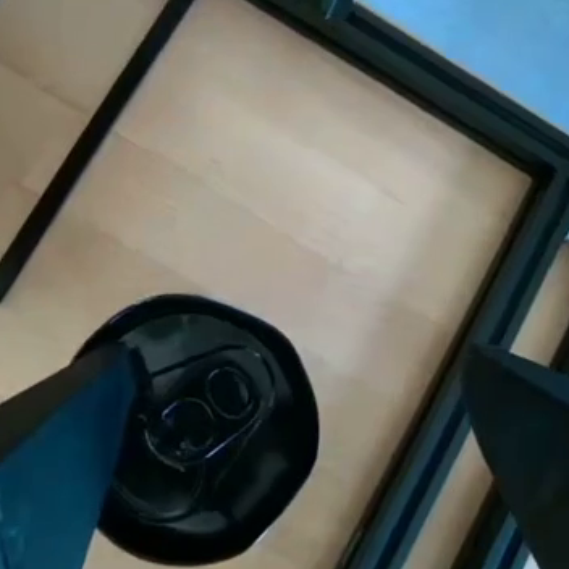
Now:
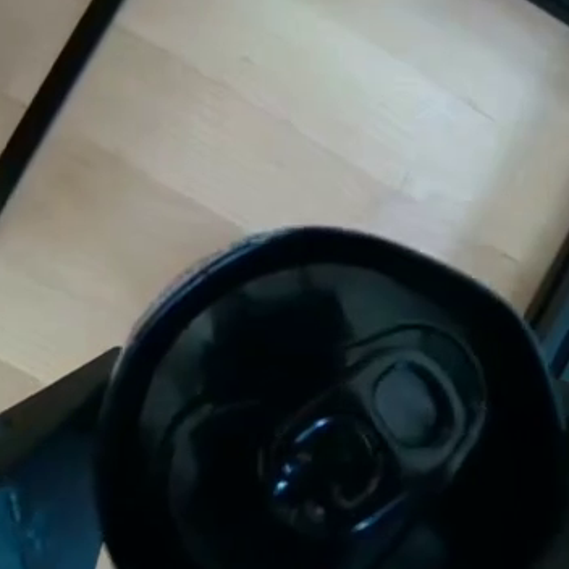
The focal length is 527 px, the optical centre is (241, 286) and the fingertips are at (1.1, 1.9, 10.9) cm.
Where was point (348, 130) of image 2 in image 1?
[297, 217]
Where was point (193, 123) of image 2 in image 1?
[174, 210]
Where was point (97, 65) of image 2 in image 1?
[98, 163]
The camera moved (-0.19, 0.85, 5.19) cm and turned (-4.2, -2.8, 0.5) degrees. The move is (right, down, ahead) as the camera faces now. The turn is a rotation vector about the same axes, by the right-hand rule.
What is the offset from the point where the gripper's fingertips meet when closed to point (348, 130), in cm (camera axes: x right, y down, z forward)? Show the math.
Same point in image 1: (297, 217)
Lens distortion: small
Without the rotation = (297, 217) rotated by (4.2, 2.8, -0.5) degrees = (323, 176)
Shift in y = 176 - 130 = 46 px
Pixels from centre = 176 - 286 = -110 px
Depth = (focal length * move down - pixels from centre * move ahead) / shift = (527 * 0.85 - (-110) * 5.19) / 46 = (447.95 - (-570.9)) / 46 = 1018.85 / 46 = 22.1 cm
Right of the camera = (x - centre x) * depth / focal length = (348 - 241) * 22.1 / 527 = 4.5 cm
Down from the camera = (y - centre y) * depth / focal length = (130 - 286) * 22.1 / 527 = -6.5 cm
From the fingertips = (right, down, depth) - fingertips = (4.5, -6.5, 22.1) - (1.1, 1.9, 10.9) = (3.4, -8.4, 11.2) cm
Would the fingertips close on that exact spot? no
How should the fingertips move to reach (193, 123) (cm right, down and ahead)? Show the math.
Same point in image 1: (174, 210)
Lens distortion: small
Without the rotation = (174, 210) rotated by (4.2, 2.8, -0.5) degrees = (198, 171)
Shift in y = 171 - 123 = 48 px
Pixels from centre = 171 - 286 = -115 px
Depth = (focal length * move down - pixels from centre * move ahead) / shift = (527 * 0.85 - (-115) * 5.19) / 48 = (447.95 - (-596.85)) / 48 = 1044.8 / 48 = 21.8 cm
Right of the camera = (x - centre x) * depth / focal length = (193 - 241) * 21.8 / 527 = -2.0 cm
Down from the camera = (y - centre y) * depth / focal length = (123 - 286) * 21.8 / 527 = -6.7 cm
From the fingertips = (right, down, depth) - fingertips = (-2.0, -6.7, 21.8) - (1.1, 1.9, 10.9) = (-3.1, -8.6, 10.9) cm
Would the fingertips close on that exact spot? no
